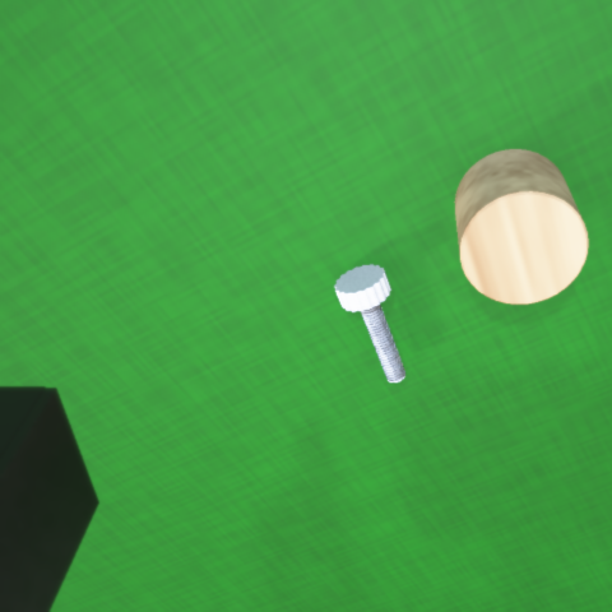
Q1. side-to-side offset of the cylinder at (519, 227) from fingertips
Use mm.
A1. 24 to the right

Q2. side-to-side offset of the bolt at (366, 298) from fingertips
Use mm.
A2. 13 to the left

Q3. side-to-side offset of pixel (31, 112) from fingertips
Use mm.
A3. 96 to the left

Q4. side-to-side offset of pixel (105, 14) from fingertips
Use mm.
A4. 72 to the left

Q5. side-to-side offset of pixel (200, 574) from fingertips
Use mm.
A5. 82 to the left

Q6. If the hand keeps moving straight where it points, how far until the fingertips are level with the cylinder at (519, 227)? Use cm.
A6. 8.2

